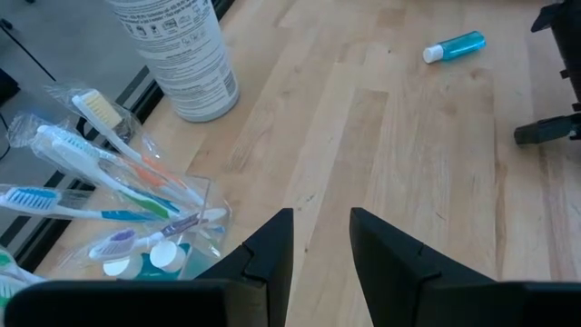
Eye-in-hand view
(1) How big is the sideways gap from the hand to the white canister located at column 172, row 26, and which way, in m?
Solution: My estimate is 0.137 metres left.
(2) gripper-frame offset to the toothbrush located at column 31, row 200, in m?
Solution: It's 0.195 metres left, 0.037 metres down and 0.088 metres forward in the gripper's frame.
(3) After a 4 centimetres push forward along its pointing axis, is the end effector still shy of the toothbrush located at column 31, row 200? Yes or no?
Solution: Yes
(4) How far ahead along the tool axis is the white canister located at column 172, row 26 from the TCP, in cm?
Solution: Around 24.1 centimetres to go.
